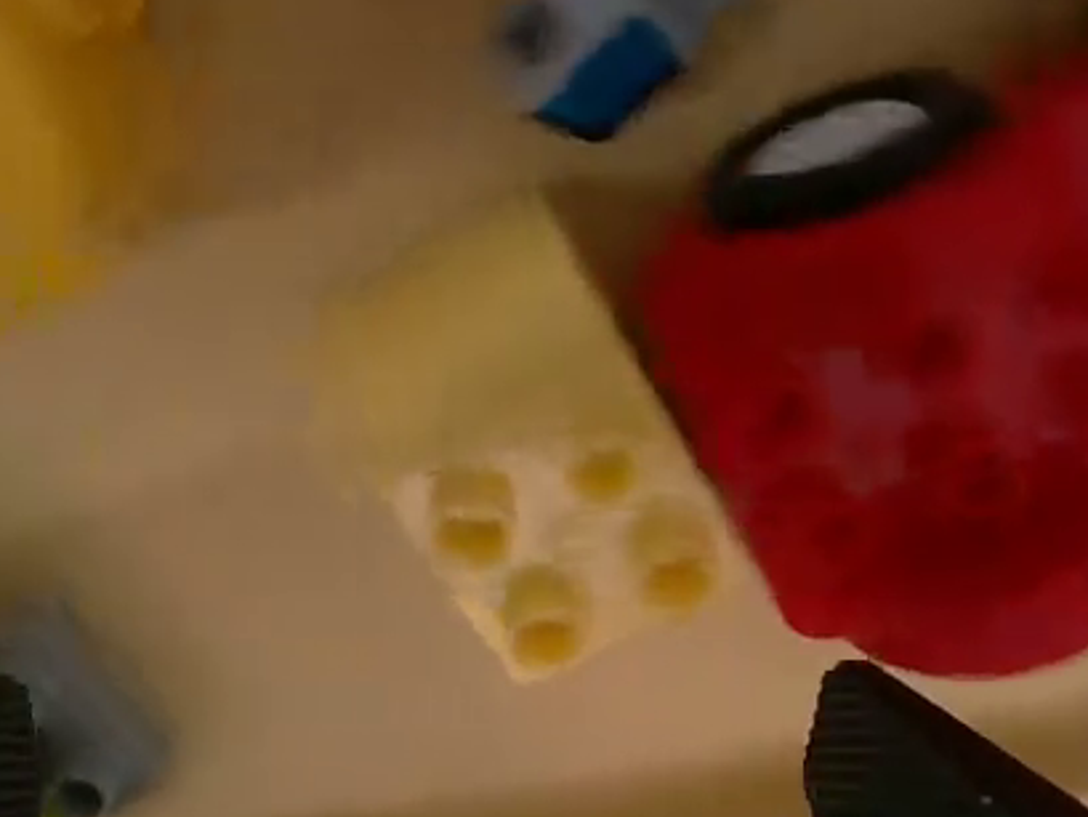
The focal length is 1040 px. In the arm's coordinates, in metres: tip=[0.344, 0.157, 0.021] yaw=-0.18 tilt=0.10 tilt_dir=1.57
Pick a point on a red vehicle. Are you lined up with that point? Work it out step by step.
Red vehicle: at (958, 371)
Where the gripper would land: (430, 565)
Error right in the image ≈ 0.052 m
Error up in the image ≈ 0.028 m
Image right, in the arm's axes = (cos(yaw), sin(yaw)) = (cos(-0.18), sin(-0.18)) = (0.984, -0.179)
Image up, in the arm's axes = (-sin(yaw), cos(yaw)) = (0.179, 0.984)
Move = error right × image right + error up × image up = 0.052 × (0.984, -0.179) + 0.028 × (0.179, 0.984) = (0.056, 0.018) m
New position = tip + move = (0.344, 0.157) + (0.056, 0.018) = (0.400, 0.175) m
Distance to move = √(0.056² + 0.018²) = 0.059 m
Lined up (within 0.02 m)? 0.059 ≥ 0.02, so no
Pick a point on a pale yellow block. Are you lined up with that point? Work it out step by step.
Pale yellow block: at (546, 475)
Where the gripper would land: (430, 565)
Error right in the image ≈ 0.013 m
Error up in the image ≈ 0.012 m
Image right, in the arm's axes = (cos(yaw), sin(yaw)) = (cos(-0.18), sin(-0.18)) = (0.984, -0.179)
Image up, in the arm's axes = (-sin(yaw), cos(yaw)) = (0.179, 0.984)
Move = error right × image right + error up × image up = 0.013 × (0.984, -0.179) + 0.012 × (0.179, 0.984) = (0.015, 0.009) m
New position = tip + move = (0.344, 0.157) + (0.015, 0.009) = (0.359, 0.166) m
Distance to move = √(0.015² + 0.009²) = 0.017 m
Lined up (within 0.02 m)? 0.017 < 0.02, so yes
